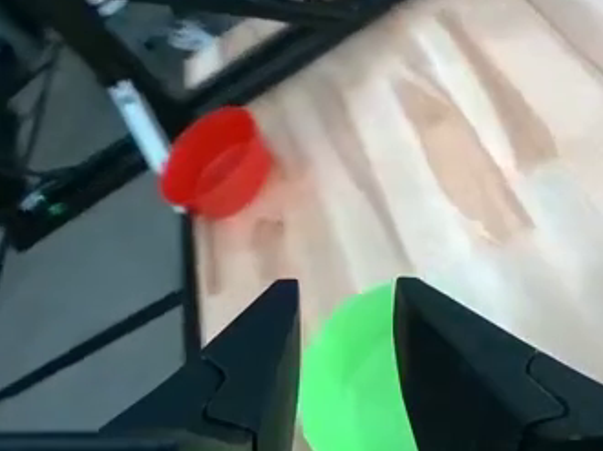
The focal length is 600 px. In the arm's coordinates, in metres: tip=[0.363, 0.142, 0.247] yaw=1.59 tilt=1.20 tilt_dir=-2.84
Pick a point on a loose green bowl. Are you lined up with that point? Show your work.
Loose green bowl: at (348, 391)
Going straight down, the gripper lands: below the picture
Offset right in the picture: about -0.142 m
Offset up in the picture: about 0.118 m
Picture right, in the arm's axes = (cos(yaw), sin(yaw)) = (cos(1.59), sin(1.59)) = (-0.019, 1.000)
Picture up, in the arm's axes = (-sin(yaw), cos(yaw)) = (-1.000, -0.019)
Move = offset right * picture right + offset up * picture up = -0.142 * (-0.019, 1.000) + 0.118 * (-1.000, -0.019) = (-0.115, -0.144) m
Goal = tip + move = (0.363, 0.142) + (-0.115, -0.144) = (0.248, -0.002) m
Distance to move = sqrt((-0.115)^2 + (-0.144)^2) = 0.184 m
Lined up (within 0.02 m)? 0.184 >= 0.02, so no
